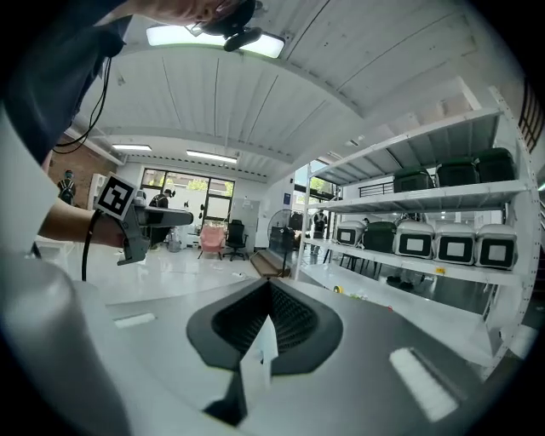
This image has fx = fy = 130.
Camera distance of pixel column 269, row 208?
~4.79 m.
How far off is pixel column 347, row 172 from whoever took this picture?
~1.38 m.
So how far away from us is pixel column 226, row 223 in this picture?
~4.25 m.
Pixel column 313, row 186 and pixel column 313, row 98: which is further from the camera?
Pixel column 313, row 186.
What depth would a depth sensor at the camera report for pixel column 245, row 235?
~3.96 m.
